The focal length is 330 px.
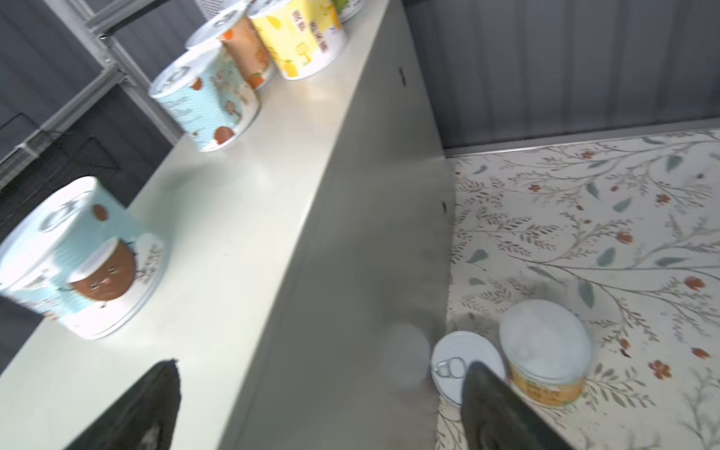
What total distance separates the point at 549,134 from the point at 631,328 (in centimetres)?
33.5

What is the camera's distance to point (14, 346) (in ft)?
1.95

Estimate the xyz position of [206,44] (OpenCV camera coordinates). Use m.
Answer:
(-0.139, -0.154, 0.276)

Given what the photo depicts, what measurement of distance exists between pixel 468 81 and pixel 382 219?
40.4 cm

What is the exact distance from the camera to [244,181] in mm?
239

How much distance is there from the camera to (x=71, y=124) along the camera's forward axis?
641mm

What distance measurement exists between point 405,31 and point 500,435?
0.38 meters

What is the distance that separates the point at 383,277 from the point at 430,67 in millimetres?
424

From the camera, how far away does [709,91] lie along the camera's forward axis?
20.40 inches

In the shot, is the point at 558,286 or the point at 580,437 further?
the point at 558,286

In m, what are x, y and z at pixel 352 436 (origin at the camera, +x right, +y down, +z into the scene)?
(-0.007, 0.127, 0.232)

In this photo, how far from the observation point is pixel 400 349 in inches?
12.76

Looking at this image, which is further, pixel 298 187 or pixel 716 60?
pixel 716 60

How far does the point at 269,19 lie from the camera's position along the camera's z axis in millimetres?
263

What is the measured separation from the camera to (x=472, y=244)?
549mm

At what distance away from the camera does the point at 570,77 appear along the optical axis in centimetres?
54.2

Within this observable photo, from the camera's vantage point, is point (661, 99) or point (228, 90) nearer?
point (228, 90)
